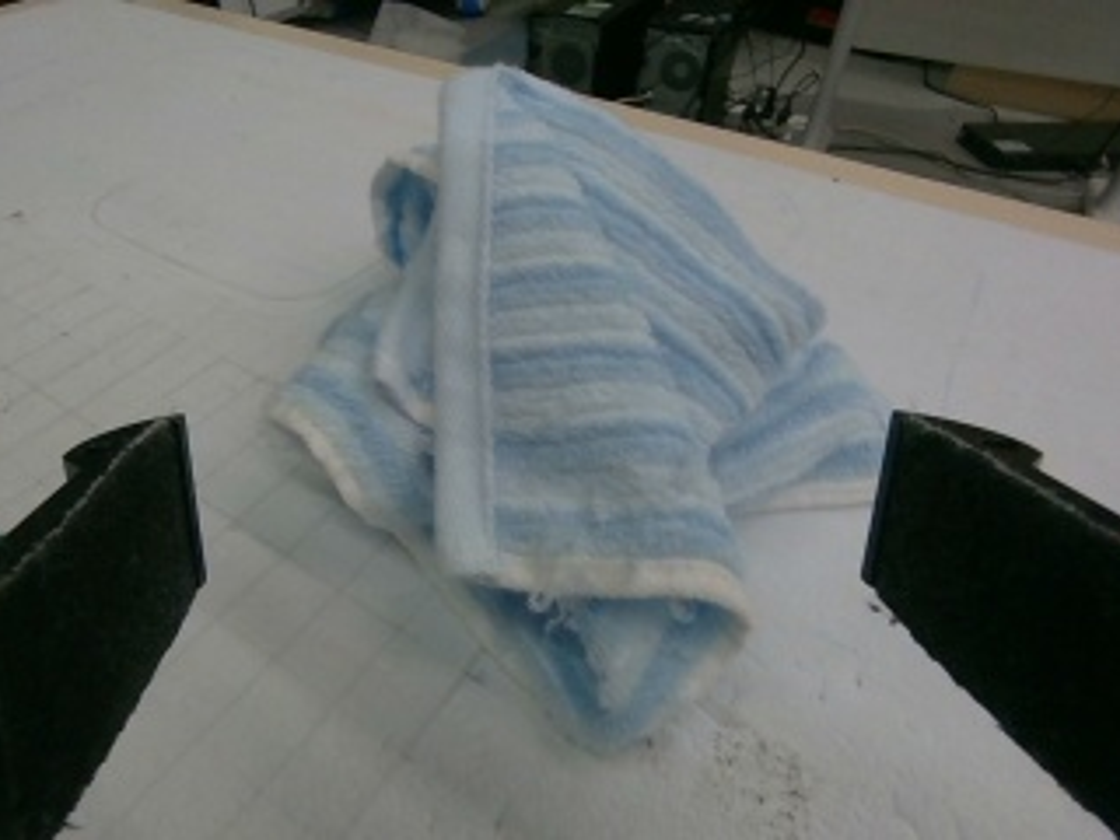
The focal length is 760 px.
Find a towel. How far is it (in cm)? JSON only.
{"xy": [586, 400], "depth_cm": 15.9}
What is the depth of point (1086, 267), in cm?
30.4
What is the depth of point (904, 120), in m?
1.99
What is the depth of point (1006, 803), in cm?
15.6
